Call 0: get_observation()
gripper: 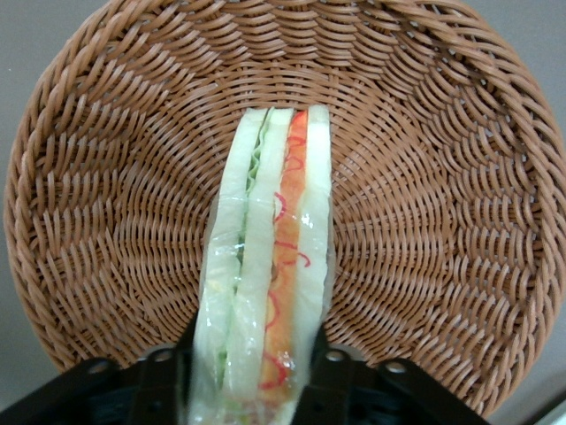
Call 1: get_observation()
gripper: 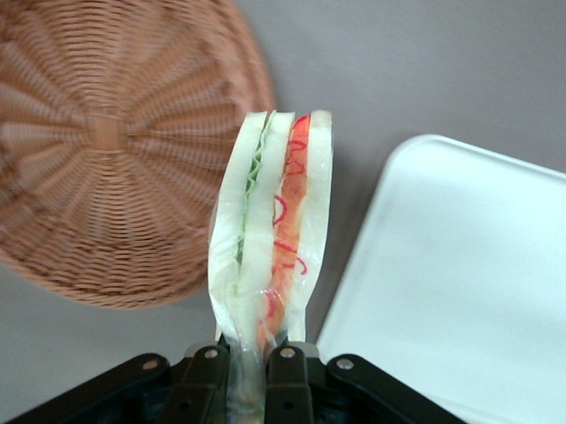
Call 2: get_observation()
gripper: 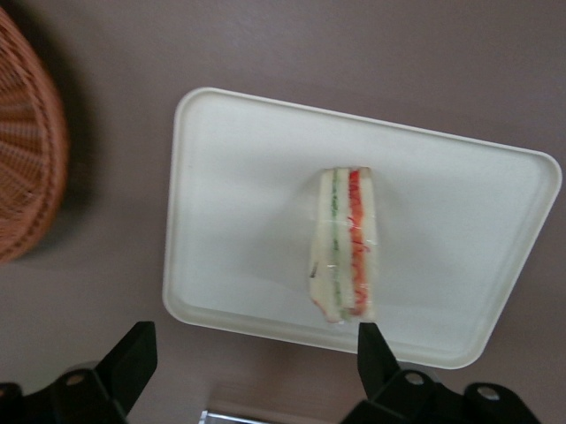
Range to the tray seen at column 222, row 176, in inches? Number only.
13.8
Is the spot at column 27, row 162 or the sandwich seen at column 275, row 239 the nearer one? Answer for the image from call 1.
sandwich seen at column 275, row 239
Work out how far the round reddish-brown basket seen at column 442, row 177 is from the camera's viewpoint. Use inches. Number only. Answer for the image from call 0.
8.1
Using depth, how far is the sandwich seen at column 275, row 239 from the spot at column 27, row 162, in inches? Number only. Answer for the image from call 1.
11.4
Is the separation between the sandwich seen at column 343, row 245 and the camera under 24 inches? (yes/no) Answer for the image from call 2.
Yes
